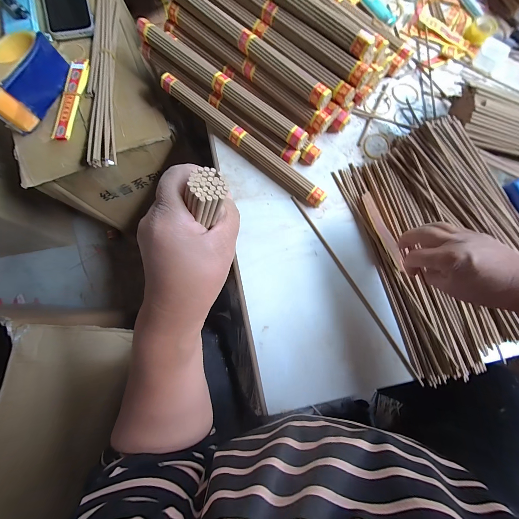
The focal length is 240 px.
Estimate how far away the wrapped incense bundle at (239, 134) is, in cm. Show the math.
Edges: (160, 78), (321, 202)
True size ~ 31.8 cm
Size in pixels = sqrt((321 - 160)**2 + (202 - 78)**2) = 203 px
Distance from the camera = focal length * true size / size in pixels = 240 * 31.8 / 203 = 37.6 cm
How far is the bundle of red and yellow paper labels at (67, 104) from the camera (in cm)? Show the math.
Edges: (83, 59), (60, 140)
True size ~ 14.5 cm
Size in pixels = sqrt((83 - 60)**2 + (140 - 59)**2) = 84 px
Distance from the camera = focal length * true size / size in pixels = 240 * 14.5 / 84 = 41.4 cm
